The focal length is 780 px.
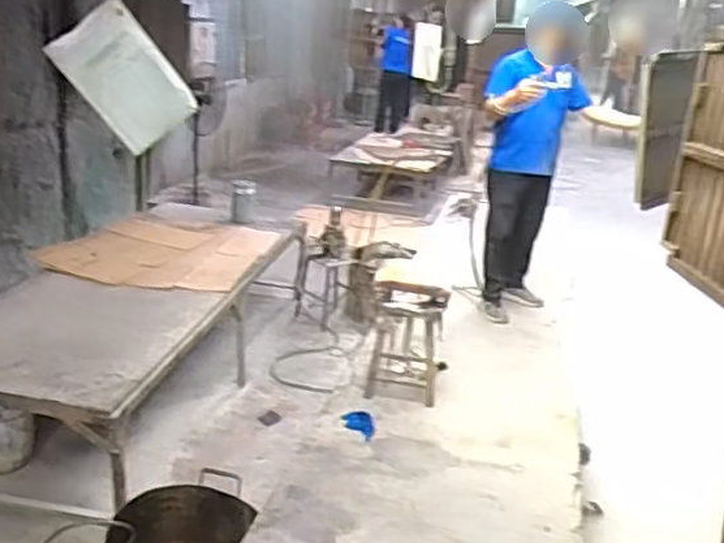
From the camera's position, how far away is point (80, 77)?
41.11 inches

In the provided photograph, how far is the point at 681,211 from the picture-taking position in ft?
8.57

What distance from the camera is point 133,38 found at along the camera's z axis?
106.1 centimetres

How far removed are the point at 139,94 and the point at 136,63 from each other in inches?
1.71

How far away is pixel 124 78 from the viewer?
106.7 cm

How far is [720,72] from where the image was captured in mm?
2471

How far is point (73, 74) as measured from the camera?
40.97 inches

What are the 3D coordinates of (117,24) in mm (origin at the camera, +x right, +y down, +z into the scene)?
(-339, -342, 1054)

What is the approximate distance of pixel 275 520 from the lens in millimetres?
2537

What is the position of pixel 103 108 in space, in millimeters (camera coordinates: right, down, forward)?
(-363, -228, 1067)

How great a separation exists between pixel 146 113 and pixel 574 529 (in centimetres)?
216.9

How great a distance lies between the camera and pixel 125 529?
271.3 centimetres

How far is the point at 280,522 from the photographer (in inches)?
99.87

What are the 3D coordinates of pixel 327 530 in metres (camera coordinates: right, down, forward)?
(-0.116, 0.834, 2.528)
